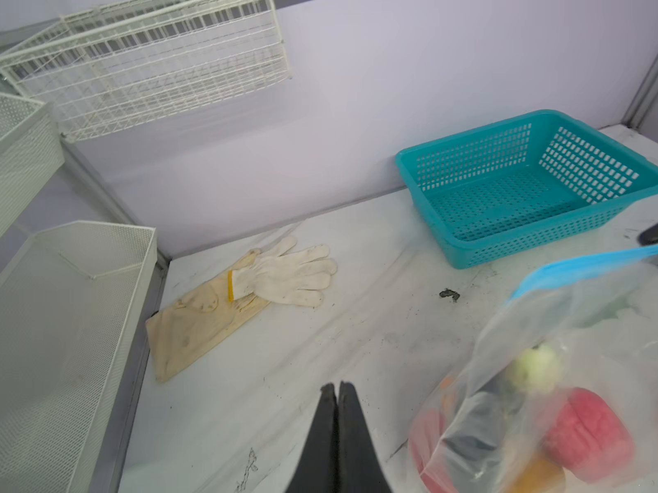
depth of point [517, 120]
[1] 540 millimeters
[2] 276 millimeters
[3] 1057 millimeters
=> 1
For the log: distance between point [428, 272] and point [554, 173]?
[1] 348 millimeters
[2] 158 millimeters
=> 1
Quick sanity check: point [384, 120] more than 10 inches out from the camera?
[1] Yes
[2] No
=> 1
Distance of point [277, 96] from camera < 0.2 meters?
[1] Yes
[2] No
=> 2
